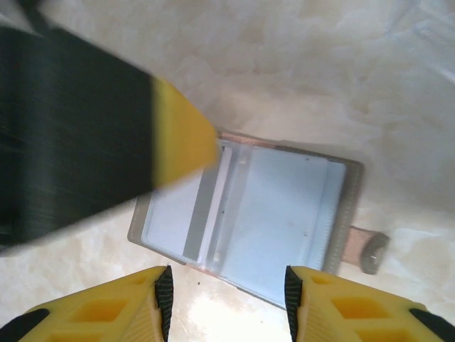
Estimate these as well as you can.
Could you work out how far sideways the hand has to go to line up with the brown strap near <366, 249>? Give it in centimeters.
8.2 cm to the right
How far is it, along the gripper's heading, from the fingertips to the brown strap near <366, 249>? Give it in centimeters.
6.1 cm
